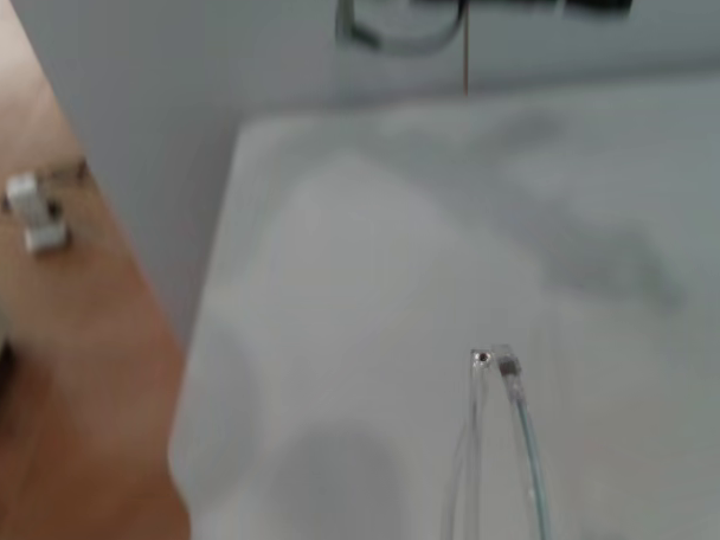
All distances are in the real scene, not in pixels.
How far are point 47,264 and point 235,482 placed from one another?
4.166ft

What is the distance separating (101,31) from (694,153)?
1.644 feet

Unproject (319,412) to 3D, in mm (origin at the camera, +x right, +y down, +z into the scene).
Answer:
(-24, 86, 430)

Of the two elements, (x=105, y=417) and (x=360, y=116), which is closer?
(x=360, y=116)

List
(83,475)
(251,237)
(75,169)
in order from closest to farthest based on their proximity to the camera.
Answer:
(251,237), (83,475), (75,169)

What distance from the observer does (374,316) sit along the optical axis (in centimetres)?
48.3

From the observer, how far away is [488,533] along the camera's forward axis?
0.366 m

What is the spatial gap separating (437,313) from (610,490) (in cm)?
15.4

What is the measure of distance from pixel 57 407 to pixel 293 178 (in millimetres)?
879

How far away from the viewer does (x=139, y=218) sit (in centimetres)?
76.3

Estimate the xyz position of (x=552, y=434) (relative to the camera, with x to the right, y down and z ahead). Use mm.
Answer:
(107, 92, 402)

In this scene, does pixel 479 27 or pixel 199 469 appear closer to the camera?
pixel 199 469

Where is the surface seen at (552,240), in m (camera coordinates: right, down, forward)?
(0.135, -0.020, 0.504)

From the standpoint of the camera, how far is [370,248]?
531 mm

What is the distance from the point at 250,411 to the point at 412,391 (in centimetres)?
10.0

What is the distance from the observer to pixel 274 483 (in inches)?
15.80

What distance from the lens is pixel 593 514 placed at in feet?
1.206

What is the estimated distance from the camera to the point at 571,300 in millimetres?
472

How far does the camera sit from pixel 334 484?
15.53 inches

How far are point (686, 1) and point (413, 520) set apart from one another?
1.608ft

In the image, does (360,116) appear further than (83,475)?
No

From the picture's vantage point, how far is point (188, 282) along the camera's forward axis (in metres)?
0.840

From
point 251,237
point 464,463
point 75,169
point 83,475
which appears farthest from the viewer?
point 75,169
